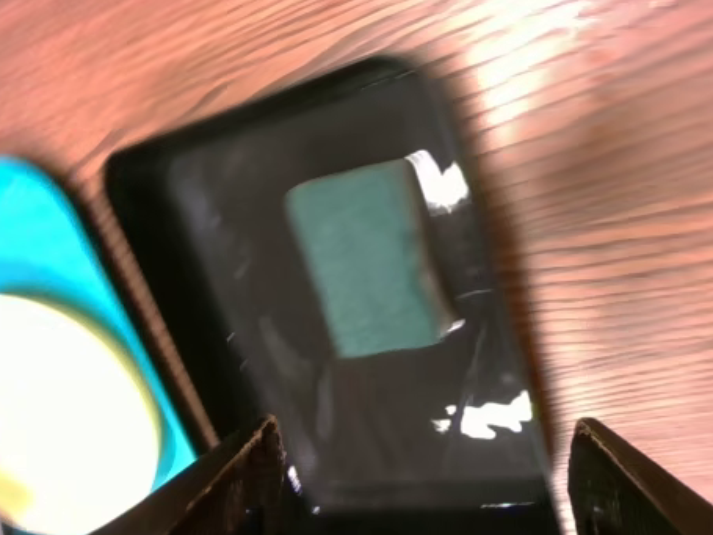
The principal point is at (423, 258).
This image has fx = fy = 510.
Q: In mm, how far is the green sponge from the fingertips along x, y and z, given camera axes x right, y down, z forward? Positive values mean it lies in that axis's positive direction from the fingertips.
A: (-32, -58, 138)
